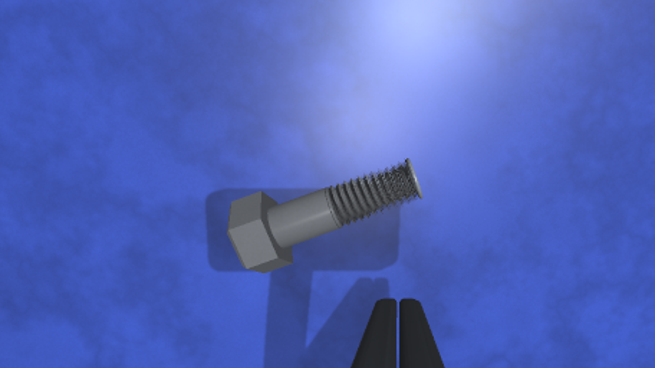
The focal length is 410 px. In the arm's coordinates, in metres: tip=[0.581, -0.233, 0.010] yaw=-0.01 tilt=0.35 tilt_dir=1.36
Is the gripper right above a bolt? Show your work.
Bolt: pixel (310, 214)
Going straight down, the gripper lands at: (389, 249)
Error right in the image ≈ -0.027 m
Error up in the image ≈ 0.020 m
Image right, in the arm's axes = (cos(yaw), sin(yaw)) = (cos(-0.01), sin(-0.01)) = (1.000, -0.010)
Image up, in the arm's axes = (-sin(yaw), cos(yaw)) = (0.010, 1.000)
Move = error right * image right + error up * image up = -0.027 * (1.000, -0.010) + 0.020 * (0.010, 1.000) = (-0.027, 0.020) m
New position = tip + move = (0.581, -0.233) + (-0.027, 0.020) = (0.554, -0.213) m
Length of the move = sqrt((-0.027)^2 + 0.020^2) = 0.034 m
Lined up (within 0.02 m)? 0.034 >= 0.02, so no
